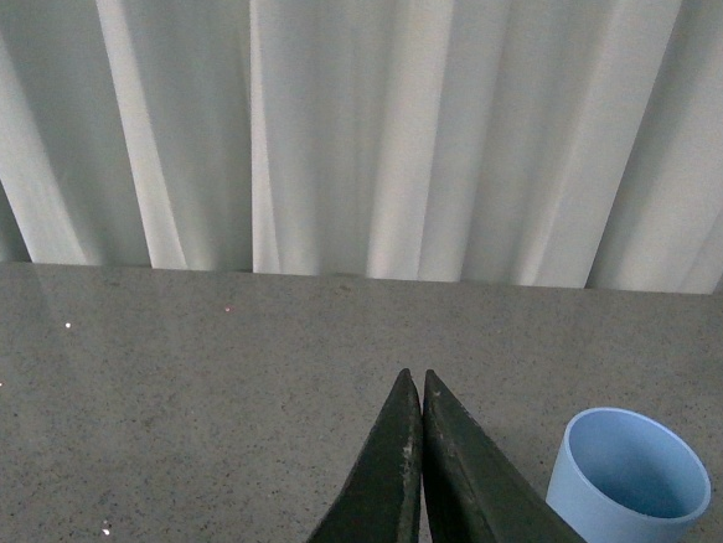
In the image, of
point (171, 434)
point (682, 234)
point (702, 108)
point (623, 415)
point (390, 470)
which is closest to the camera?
point (390, 470)

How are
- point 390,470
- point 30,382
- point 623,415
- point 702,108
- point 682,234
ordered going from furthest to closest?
point 682,234
point 702,108
point 30,382
point 623,415
point 390,470

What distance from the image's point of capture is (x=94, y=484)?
0.368 m

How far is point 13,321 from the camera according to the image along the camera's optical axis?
54.6cm

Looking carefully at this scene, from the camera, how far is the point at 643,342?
0.544 m

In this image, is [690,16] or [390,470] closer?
[390,470]

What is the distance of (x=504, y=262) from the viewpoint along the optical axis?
652 millimetres

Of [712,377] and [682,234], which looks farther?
[682,234]

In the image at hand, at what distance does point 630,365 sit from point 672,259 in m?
0.184

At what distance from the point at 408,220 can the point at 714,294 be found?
1.367 feet

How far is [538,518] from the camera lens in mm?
62

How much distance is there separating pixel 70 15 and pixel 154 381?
379 millimetres

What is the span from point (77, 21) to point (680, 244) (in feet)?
2.354

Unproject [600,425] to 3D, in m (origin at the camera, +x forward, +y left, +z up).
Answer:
(0.311, -0.153, -0.099)

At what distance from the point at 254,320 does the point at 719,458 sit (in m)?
0.461

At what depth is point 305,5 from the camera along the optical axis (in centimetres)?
47.2

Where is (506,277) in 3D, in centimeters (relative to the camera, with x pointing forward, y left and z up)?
(66.1, -19.4, -0.8)

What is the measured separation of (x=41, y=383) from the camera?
0.461 metres

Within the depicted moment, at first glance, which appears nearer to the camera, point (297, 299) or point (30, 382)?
point (30, 382)

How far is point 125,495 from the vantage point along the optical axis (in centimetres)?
36.1

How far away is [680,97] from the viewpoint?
0.518 metres

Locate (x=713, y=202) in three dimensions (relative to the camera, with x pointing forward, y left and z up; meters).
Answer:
(0.556, -0.400, 0.078)

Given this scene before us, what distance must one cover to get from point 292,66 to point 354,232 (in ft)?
0.714
